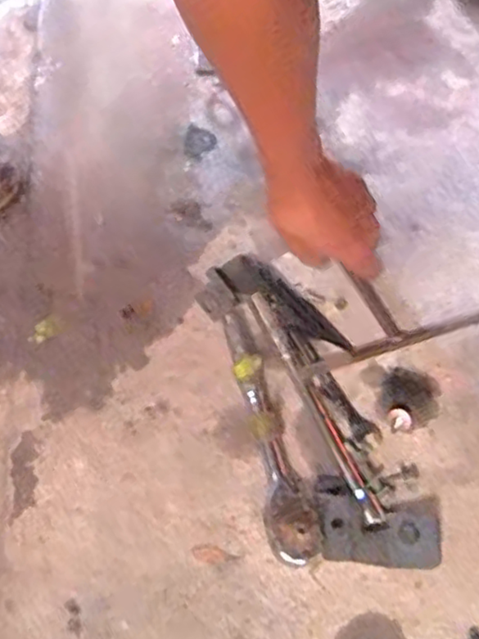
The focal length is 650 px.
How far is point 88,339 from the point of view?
0.526 meters

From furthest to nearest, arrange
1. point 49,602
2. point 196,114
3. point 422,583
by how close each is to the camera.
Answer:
point 196,114
point 422,583
point 49,602

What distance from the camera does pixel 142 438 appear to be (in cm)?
49.2

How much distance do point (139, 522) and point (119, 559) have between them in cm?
2.7

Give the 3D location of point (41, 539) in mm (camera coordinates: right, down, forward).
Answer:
(-132, 144, 444)

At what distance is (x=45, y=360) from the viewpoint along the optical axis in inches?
20.11

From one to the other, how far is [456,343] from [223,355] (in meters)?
0.203

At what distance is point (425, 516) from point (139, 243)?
1.047 feet

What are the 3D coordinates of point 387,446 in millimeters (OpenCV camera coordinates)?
(112, 95, 517)

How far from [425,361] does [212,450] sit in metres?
0.198

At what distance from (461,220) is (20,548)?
493mm

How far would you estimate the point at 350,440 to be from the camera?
1.675ft

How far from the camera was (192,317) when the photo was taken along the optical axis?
1.811 ft

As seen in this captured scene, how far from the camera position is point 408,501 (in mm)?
496

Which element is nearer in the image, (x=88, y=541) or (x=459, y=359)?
(x=88, y=541)

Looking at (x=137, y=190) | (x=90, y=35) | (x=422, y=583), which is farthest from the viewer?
(x=90, y=35)

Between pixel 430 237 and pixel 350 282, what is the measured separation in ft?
0.362

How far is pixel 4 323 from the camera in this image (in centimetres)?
53.0

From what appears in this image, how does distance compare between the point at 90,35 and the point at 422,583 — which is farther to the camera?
the point at 90,35

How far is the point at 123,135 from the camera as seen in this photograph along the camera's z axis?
67.6cm

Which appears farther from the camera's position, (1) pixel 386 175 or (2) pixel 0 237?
(1) pixel 386 175

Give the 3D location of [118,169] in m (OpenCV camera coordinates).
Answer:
(-0.123, -0.152, 0.642)

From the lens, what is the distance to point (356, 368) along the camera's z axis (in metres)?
0.546
